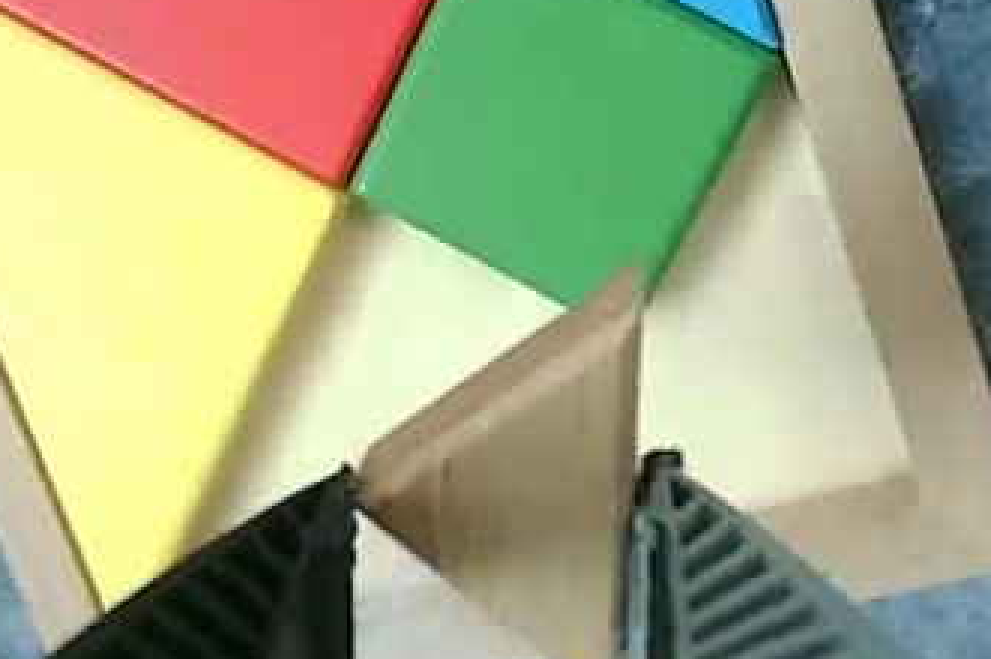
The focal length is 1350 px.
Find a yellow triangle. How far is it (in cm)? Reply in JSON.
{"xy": [136, 247], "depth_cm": 16.1}
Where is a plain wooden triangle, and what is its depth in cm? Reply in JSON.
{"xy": [531, 462], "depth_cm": 11.4}
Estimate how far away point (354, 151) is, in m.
0.151
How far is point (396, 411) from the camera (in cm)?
17.0
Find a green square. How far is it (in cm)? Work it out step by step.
Location: (564, 118)
Edges: (416, 49), (701, 194)
Size in the image = sqrt((701 - 416)^2 + (194 - 49)^2) = 320 px
Actual size: about 3.4 cm
Depth = focal length * actual size / size in the image = 1350 * 3.4 / 320 = 14.3 cm
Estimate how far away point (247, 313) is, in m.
0.161
